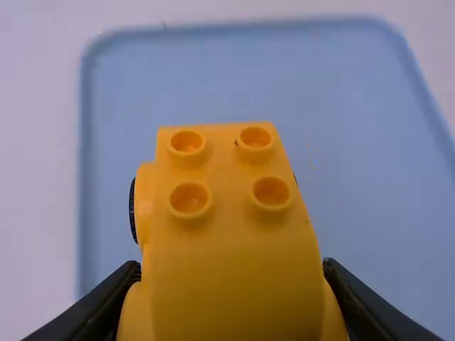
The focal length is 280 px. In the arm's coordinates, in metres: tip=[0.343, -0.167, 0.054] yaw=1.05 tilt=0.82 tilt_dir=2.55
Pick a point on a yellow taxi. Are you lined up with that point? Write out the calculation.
Yellow taxi: at (235, 263)
Spot straight below the gripper: (230, 275)
Gap right in the image ~ -0.001 m
Gap up in the image ~ 0.003 m
Image right, in the arm's axes = (cos(yaw), sin(yaw)) = (cos(1.05), sin(1.05)) = (0.498, 0.867)
Image up, in the arm's axes = (-sin(yaw), cos(yaw)) = (-0.867, 0.498)
Move = gap right * image right + gap up * image up = -0.001 * (0.498, 0.867) + 0.003 * (-0.867, 0.498) = (-0.003, 0.001) m
Target = tip + move = (0.343, -0.167) + (-0.003, 0.001) = (0.340, -0.166) m
Distance to move = sqrt((-0.003)**2 + 0.001**2) = 0.003 m
Lined up (within 0.02 m)? 0.003 < 0.02, so yes
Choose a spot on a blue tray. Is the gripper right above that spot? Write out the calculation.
Blue tray: at (355, 127)
Spot straight below the gripper: (230, 275)
Gap right in the image ~ 0.109 m
Gap up in the image ~ 0.114 m
Image right, in the arm's axes = (cos(yaw), sin(yaw)) = (cos(1.05), sin(1.05)) = (0.498, 0.867)
Image up, in the arm's axes = (-sin(yaw), cos(yaw)) = (-0.867, 0.498)
Move = gap right * image right + gap up * image up = 0.109 * (0.498, 0.867) + 0.114 * (-0.867, 0.498) = (-0.045, 0.151) m
Target = tip + move = (0.343, -0.167) + (-0.045, 0.151) = (0.298, -0.016) m
Distance to move = sqrt((-0.045)**2 + 0.151**2) = 0.158 m
Lined up (within 0.02 m)? 0.158 >= 0.02, so no
